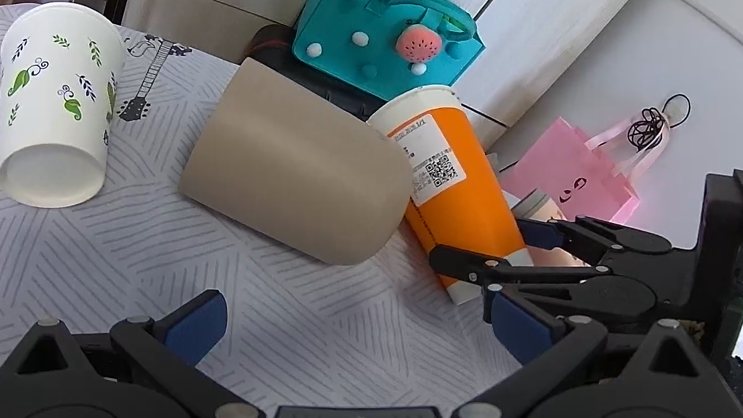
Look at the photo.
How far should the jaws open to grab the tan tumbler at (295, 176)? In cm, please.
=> 7.1 cm or so.
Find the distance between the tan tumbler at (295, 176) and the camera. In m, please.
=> About 0.179 m.
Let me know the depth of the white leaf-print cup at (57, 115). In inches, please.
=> It's about 5.0 in away.
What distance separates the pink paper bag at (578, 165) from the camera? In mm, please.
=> Estimated at 832 mm.
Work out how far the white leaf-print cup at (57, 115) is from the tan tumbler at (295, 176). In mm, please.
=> Looks like 106 mm.
